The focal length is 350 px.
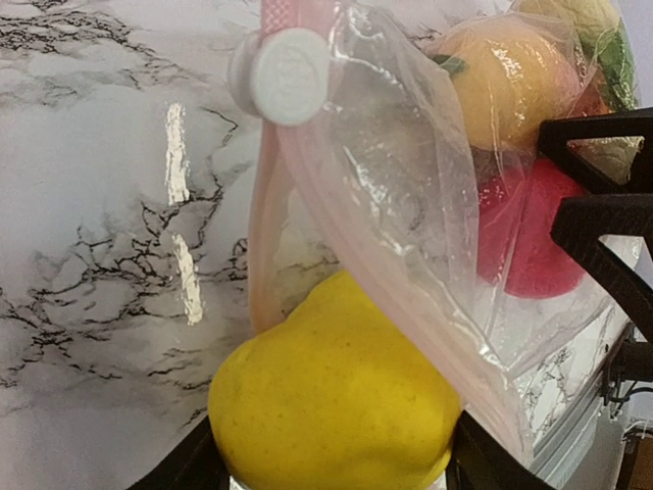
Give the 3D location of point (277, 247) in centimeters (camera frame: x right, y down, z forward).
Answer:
(-2.1, -0.2, 13.1)

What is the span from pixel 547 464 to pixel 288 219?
1.132 feet

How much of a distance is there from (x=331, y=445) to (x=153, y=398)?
70 millimetres

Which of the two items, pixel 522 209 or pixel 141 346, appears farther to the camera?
pixel 522 209

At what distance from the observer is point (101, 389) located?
93 mm

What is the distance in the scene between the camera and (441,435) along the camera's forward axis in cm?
7.6

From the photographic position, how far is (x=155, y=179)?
10.9 centimetres

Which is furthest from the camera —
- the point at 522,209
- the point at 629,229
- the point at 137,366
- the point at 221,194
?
the point at 522,209

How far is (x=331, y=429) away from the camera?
2.86 inches

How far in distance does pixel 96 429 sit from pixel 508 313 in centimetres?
22.8

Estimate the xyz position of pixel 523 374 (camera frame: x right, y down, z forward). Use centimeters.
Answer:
(14.4, 9.2, 22.1)

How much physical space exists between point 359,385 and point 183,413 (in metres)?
0.072

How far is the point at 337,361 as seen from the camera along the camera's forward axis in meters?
0.081

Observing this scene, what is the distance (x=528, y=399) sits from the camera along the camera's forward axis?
22.6cm

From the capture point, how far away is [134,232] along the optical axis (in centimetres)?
10.4

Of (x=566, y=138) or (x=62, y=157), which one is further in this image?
(x=566, y=138)

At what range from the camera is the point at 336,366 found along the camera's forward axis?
0.080m

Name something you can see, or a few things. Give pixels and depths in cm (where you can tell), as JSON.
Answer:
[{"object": "yellow fruit", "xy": [327, 393], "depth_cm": 7.7}, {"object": "bag", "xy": [408, 194]}]
